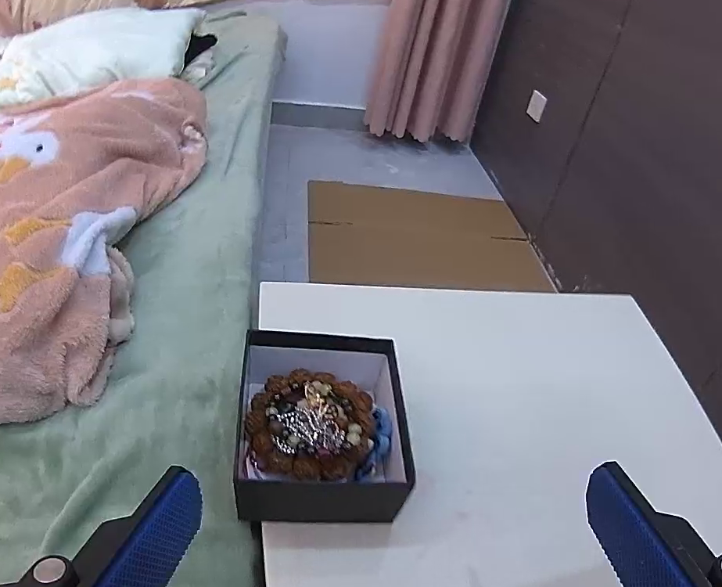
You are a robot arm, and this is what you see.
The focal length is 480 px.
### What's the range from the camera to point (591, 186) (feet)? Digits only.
3.8

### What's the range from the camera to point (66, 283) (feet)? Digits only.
1.1

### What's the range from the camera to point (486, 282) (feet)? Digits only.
4.2

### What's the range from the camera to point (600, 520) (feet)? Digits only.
0.3

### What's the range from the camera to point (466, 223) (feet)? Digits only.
4.8

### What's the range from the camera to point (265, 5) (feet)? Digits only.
5.0

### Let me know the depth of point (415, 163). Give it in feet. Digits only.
5.7

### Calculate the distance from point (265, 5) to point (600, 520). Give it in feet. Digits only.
6.1

